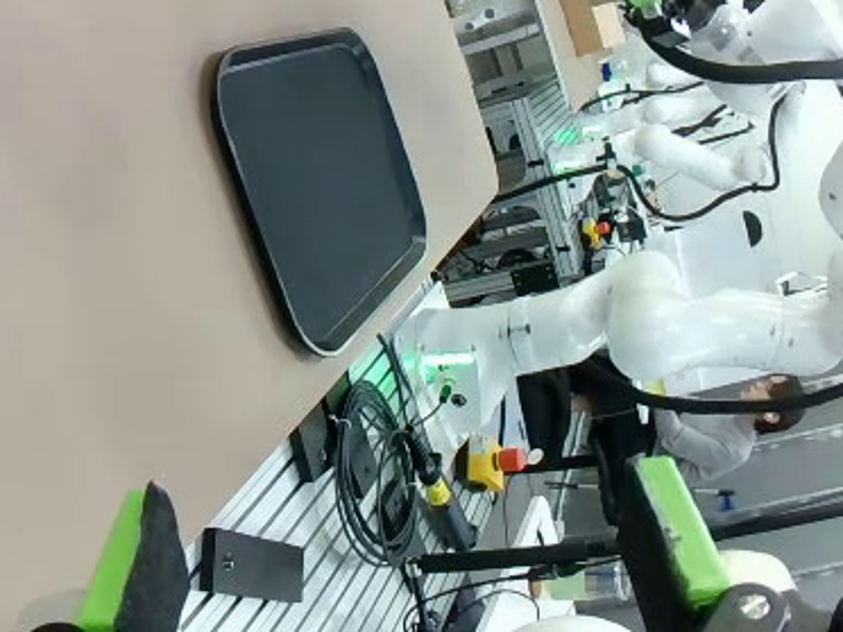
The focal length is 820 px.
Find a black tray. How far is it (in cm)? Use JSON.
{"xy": [300, 105], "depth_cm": 73.3}
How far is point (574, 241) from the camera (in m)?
2.601
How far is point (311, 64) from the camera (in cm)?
77.1
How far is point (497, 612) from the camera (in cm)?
112.4
